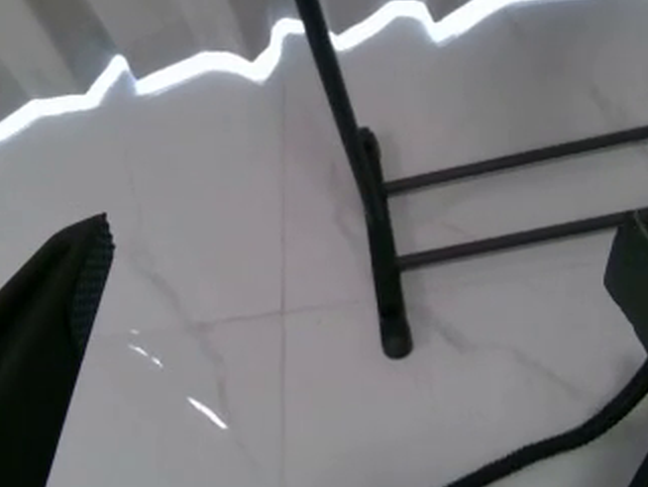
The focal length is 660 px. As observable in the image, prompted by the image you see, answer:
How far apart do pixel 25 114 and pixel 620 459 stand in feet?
3.76

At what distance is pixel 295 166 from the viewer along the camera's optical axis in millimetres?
1070

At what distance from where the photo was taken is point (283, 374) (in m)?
0.88

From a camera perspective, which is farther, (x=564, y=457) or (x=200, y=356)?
(x=200, y=356)

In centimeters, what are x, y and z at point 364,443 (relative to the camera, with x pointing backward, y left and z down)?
(-80.7, -4.8, 24.8)

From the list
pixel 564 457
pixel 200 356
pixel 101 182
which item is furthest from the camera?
pixel 101 182

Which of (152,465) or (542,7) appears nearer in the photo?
(152,465)

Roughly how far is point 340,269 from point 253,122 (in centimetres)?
34.0

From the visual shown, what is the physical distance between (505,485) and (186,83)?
0.87 meters

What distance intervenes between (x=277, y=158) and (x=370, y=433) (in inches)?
18.98

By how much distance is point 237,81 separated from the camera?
1.19 metres

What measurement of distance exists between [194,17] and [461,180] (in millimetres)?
524

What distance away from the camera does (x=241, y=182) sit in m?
1.08

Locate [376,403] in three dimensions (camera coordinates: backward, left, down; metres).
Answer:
(-0.833, -0.065, 0.204)

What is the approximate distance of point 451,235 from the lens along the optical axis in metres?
0.95

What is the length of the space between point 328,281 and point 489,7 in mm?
565

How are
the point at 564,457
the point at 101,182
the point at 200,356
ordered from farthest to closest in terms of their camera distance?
1. the point at 101,182
2. the point at 200,356
3. the point at 564,457

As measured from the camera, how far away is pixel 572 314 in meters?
0.84

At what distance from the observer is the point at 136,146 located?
1166mm

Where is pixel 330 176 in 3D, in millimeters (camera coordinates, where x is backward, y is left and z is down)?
(-1045, -8, -104)

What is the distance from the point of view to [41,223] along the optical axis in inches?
44.37

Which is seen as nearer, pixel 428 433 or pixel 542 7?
pixel 428 433

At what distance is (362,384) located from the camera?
0.85 meters
